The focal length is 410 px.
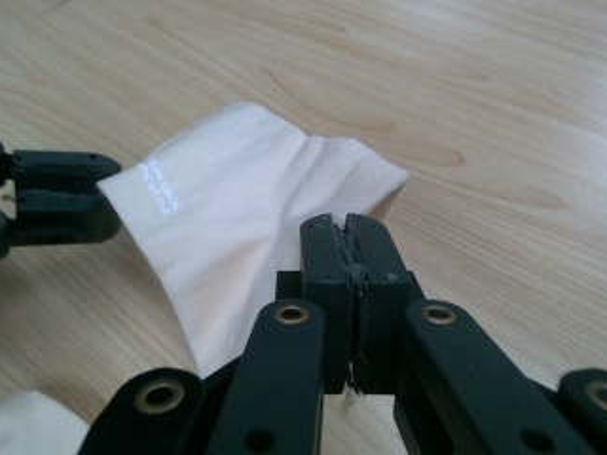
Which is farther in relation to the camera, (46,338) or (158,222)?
(46,338)

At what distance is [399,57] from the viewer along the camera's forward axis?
0.254 metres

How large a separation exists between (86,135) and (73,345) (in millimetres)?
134

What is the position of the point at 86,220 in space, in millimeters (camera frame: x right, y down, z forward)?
(-87, -3, 166)

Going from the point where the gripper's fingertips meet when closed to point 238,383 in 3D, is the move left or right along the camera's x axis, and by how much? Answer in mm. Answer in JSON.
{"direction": "left", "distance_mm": 18}

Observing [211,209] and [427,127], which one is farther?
[427,127]

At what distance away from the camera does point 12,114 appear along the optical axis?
0.897 ft

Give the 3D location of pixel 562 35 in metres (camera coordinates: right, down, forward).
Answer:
(0.158, -0.117, 0.248)

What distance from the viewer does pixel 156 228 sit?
0.144 m

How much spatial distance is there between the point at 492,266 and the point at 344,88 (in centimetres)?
13.5

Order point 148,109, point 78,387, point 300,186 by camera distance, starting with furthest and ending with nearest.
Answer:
1. point 148,109
2. point 78,387
3. point 300,186

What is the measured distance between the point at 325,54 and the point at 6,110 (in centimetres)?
21.7

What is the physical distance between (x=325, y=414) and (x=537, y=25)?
0.855 ft

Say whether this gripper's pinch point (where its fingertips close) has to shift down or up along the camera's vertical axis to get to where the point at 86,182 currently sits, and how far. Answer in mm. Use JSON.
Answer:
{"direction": "up", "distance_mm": 25}

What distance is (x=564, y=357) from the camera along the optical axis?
0.507ft

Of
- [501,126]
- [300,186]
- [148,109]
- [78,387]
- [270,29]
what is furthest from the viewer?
[270,29]

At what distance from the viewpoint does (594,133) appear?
0.207 metres

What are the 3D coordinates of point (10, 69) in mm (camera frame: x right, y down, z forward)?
(-215, -116, 301)

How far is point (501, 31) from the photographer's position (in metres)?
0.256

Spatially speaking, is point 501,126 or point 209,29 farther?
point 209,29

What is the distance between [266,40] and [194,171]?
15.9 cm

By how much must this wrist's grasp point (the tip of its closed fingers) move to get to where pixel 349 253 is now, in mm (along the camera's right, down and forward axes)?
(1, -1, -18)

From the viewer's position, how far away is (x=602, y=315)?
16.0 centimetres

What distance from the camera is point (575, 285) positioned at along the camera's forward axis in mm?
168

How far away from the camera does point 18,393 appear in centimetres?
16.4

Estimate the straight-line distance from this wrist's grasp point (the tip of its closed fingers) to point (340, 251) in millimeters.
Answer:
20

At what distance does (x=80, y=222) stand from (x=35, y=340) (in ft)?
0.212
